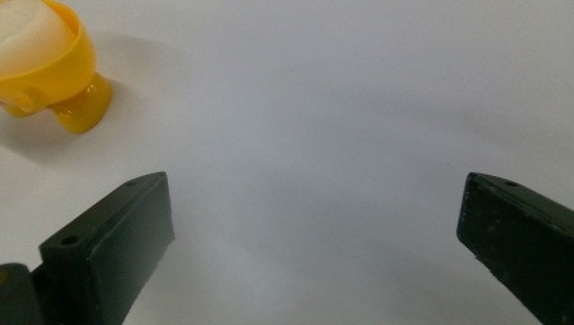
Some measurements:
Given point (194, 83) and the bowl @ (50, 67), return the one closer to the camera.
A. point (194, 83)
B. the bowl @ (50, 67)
B
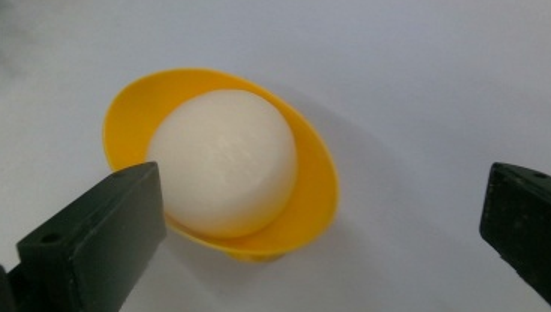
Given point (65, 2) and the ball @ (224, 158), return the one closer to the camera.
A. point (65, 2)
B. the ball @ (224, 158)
B
